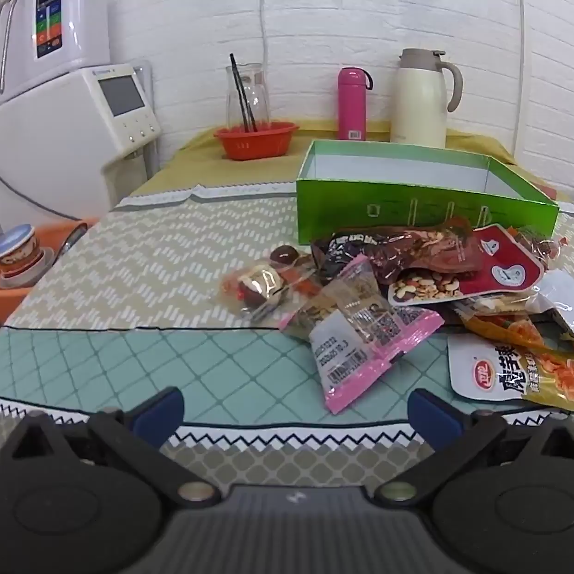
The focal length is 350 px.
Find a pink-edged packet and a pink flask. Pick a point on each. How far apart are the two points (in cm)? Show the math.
Pink-edged packet: at (361, 334), depth ~ 19.1 cm
Pink flask: at (351, 80), depth ~ 62.6 cm
Offset in the image plane ~ 51.6 cm
Depth offset = 62.6 - 19.1 = 43.5 cm
Distance = sqrt(offset in the image plane**2 + depth offset**2) = sqrt(51.6**2 + 43.5**2) = 67.5 cm
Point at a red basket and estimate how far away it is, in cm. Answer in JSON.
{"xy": [241, 144], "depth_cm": 62.8}
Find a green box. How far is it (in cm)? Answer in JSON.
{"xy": [348, 184], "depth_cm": 30.1}
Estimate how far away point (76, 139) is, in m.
0.54
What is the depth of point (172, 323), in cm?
25.4
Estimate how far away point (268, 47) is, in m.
0.64
